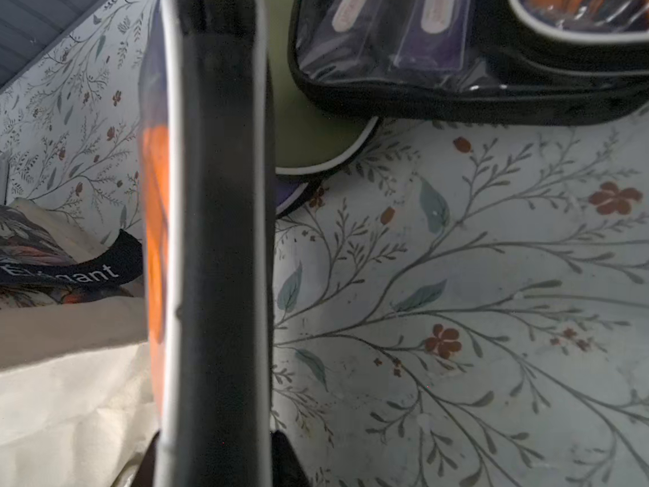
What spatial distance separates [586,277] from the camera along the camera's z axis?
0.660 ft

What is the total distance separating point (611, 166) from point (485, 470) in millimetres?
138

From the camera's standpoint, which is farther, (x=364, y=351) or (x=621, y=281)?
(x=364, y=351)

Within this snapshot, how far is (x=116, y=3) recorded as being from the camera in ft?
1.402

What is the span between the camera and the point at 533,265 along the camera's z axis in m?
0.210

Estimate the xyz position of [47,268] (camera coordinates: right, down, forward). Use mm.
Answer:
(-195, 17, 234)

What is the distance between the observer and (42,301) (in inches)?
8.22

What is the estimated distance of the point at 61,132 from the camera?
44.4 centimetres

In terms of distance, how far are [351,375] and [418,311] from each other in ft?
0.167

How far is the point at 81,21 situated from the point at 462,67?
527 millimetres

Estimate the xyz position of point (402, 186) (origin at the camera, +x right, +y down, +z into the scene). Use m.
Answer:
(0.041, -0.031, 0.243)

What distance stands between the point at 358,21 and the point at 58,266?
24.7 cm

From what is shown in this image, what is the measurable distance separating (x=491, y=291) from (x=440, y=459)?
0.263ft

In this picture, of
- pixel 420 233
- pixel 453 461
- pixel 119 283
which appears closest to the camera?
pixel 453 461

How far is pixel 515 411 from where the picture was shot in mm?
202

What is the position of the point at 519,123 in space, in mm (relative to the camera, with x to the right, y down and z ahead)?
(87, -53, 210)

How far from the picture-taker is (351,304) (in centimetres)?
24.2

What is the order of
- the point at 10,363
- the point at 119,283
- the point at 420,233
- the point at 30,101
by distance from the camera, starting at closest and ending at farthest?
the point at 10,363
the point at 420,233
the point at 119,283
the point at 30,101

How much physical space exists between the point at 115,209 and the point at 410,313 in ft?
0.997

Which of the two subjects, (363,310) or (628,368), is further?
(363,310)

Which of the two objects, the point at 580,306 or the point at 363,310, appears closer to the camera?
the point at 580,306

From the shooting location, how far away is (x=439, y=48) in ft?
0.645

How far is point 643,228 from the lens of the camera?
19.7cm
